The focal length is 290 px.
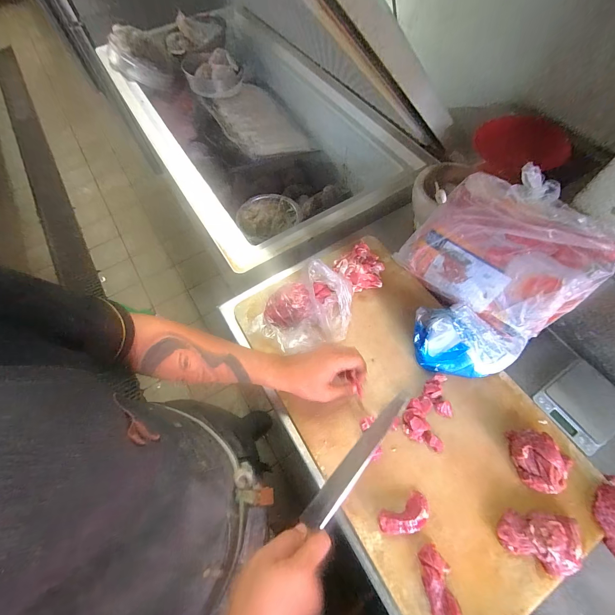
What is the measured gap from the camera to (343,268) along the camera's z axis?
0.592 metres

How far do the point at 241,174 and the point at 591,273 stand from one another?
1244 mm

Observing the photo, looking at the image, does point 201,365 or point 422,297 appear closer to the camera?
point 201,365

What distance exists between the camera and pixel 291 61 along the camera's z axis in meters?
1.137

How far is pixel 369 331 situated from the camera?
1.797 ft

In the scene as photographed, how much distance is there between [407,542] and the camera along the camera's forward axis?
15.67 inches

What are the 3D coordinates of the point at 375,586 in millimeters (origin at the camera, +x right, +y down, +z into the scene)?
(92, 379, 394)

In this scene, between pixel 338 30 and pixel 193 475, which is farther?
pixel 338 30

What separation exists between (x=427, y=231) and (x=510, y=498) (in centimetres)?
44.7

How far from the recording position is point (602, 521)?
15.93 inches

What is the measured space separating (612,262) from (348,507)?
523 millimetres

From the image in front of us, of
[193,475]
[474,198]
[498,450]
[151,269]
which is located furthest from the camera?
[151,269]

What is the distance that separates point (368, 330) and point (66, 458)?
45.5 centimetres

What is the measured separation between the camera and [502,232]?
1.619 feet

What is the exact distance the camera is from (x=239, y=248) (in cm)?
72.5

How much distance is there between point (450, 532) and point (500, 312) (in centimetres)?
35.6

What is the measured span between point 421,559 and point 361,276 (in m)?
0.443

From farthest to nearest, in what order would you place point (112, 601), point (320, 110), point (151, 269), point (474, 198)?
point (151, 269) → point (320, 110) → point (474, 198) → point (112, 601)

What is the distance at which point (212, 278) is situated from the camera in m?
1.741

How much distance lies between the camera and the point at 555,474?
0.407 m

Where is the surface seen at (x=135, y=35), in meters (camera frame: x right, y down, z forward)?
(-0.614, -0.970, 1.055)

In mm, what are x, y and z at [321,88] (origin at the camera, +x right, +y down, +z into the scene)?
(48, -792, 1072)
